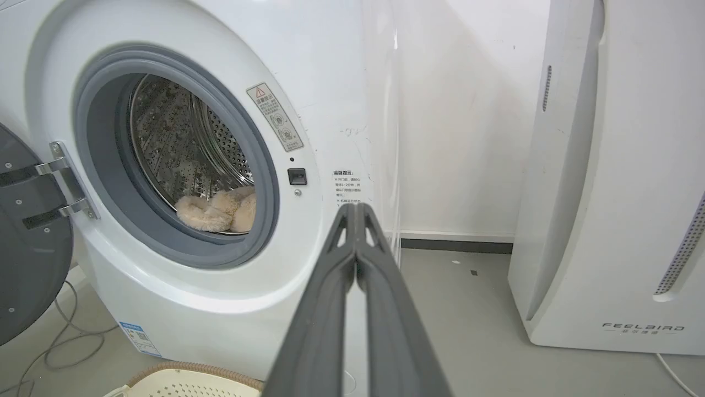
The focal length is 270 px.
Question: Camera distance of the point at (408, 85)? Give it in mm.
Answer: Around 728 millimeters.

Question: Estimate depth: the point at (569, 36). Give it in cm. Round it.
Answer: Around 40 centimeters.

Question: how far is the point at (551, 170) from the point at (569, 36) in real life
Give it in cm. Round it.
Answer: Around 22 centimeters.

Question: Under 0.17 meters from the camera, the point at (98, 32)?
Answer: No.

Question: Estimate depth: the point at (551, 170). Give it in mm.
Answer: Around 482 millimeters.

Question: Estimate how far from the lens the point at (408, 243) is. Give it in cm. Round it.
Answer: Around 97 centimeters.

